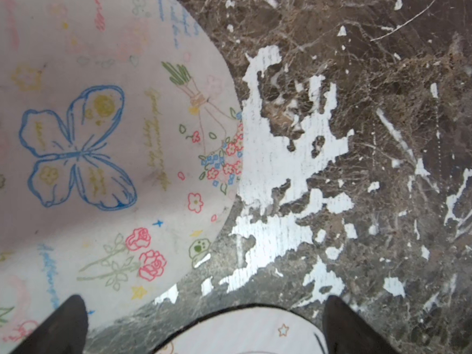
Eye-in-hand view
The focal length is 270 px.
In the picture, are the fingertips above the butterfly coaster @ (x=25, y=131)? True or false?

false

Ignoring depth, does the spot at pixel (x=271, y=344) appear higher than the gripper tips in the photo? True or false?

false

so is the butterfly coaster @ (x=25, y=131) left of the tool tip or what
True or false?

true

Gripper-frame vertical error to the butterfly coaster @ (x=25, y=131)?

0.040 metres up

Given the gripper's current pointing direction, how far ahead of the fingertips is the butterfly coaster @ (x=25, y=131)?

0.053 metres

